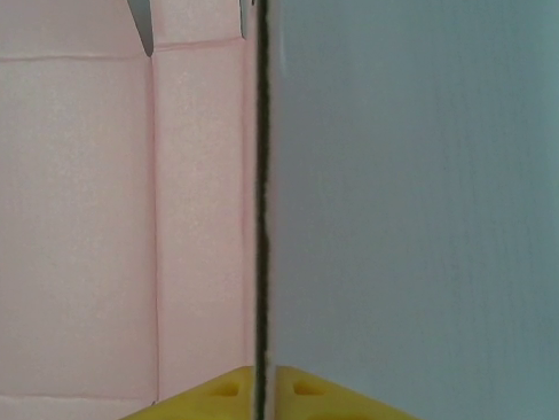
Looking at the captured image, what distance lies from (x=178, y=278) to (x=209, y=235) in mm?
20

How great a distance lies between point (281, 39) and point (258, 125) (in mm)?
39

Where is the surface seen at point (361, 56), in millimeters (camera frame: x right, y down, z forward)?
(33, -62, 184)

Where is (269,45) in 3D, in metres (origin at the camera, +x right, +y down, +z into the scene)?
(-0.004, -0.067, 0.184)

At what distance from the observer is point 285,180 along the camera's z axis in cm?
18.4

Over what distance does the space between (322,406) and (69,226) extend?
0.141 meters

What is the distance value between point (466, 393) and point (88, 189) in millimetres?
172

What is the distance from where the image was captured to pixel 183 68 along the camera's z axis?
17.0 centimetres

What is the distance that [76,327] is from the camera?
0.176 m

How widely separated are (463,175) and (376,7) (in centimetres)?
7.6

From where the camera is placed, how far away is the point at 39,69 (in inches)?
6.83

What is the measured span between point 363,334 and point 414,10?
13.2cm

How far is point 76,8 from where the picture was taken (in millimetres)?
172

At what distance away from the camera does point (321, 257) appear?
0.183 meters

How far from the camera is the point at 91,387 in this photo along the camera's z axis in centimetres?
17.6

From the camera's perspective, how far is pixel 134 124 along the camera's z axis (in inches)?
6.84

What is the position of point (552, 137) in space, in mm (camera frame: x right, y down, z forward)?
(108, -29, 181)

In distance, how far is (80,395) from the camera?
17.6 centimetres
